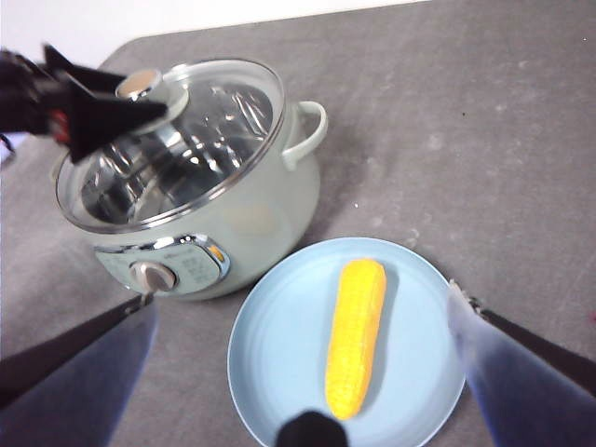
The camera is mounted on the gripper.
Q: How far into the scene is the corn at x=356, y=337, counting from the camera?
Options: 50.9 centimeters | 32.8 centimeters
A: 32.8 centimeters
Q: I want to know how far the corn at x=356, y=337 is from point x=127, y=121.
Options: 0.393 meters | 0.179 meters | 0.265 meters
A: 0.265 meters
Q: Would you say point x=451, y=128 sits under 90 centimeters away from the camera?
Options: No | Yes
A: Yes
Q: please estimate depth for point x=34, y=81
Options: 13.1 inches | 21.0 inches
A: 13.1 inches
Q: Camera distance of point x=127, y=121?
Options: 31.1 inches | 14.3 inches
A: 14.3 inches
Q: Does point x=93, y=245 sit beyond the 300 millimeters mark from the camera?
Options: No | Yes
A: Yes
